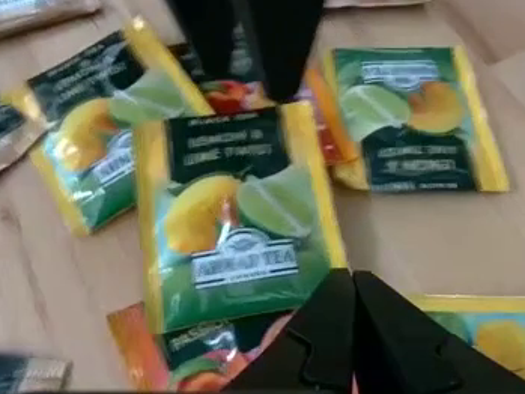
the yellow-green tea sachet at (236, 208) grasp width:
6.5 cm
